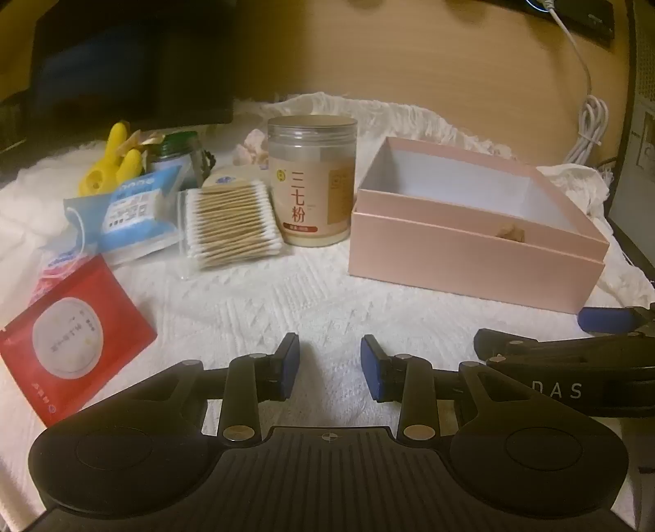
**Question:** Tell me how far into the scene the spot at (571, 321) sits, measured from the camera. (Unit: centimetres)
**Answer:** 18.8

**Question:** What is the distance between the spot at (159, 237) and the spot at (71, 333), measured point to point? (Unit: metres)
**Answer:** 0.131

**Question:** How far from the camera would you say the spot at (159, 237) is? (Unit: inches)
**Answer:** 9.3

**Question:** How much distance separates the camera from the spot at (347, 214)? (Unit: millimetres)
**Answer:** 259

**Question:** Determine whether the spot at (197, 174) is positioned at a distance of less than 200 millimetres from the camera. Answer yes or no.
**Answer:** no

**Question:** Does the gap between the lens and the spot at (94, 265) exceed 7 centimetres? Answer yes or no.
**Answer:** yes

